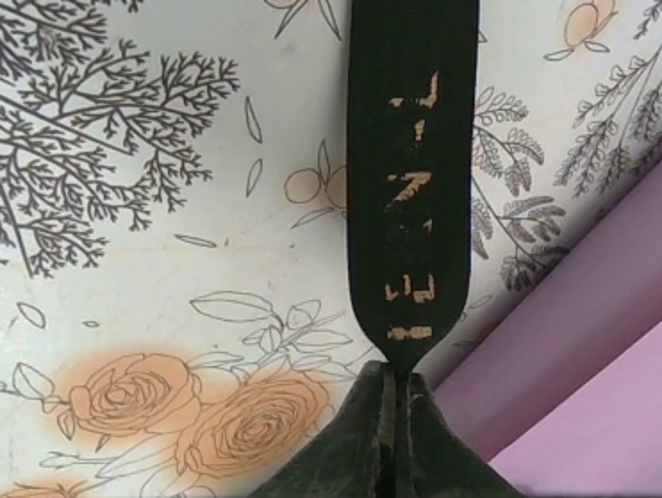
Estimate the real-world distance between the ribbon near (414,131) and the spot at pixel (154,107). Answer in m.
0.047
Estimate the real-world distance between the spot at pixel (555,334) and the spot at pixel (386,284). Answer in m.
0.074
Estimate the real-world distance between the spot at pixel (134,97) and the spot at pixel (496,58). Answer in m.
0.073
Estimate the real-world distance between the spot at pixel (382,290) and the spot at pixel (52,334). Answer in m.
0.064
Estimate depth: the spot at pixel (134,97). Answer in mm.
114
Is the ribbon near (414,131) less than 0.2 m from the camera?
yep
